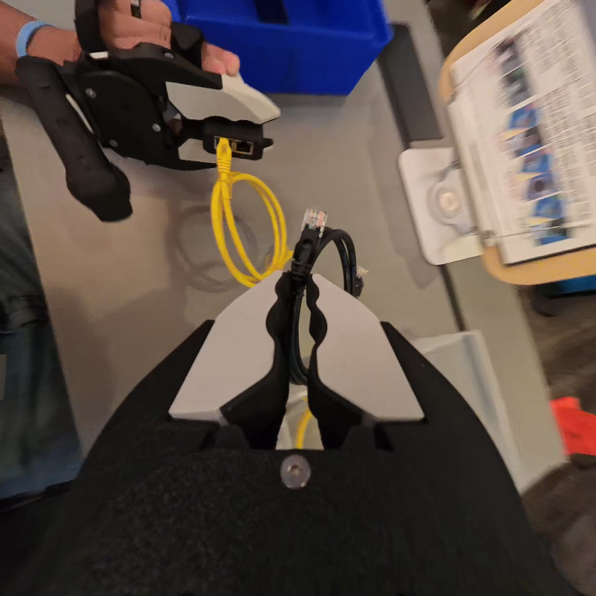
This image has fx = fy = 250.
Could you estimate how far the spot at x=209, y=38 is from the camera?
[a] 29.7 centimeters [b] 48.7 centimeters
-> a
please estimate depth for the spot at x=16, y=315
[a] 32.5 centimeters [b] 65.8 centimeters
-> a
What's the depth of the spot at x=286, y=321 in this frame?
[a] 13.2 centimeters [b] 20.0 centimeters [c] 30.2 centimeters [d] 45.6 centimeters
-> a
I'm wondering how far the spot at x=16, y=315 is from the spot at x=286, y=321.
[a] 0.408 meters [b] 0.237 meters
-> a
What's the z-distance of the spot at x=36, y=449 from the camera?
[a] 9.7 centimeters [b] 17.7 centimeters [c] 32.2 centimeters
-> c
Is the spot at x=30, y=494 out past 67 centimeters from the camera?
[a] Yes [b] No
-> b
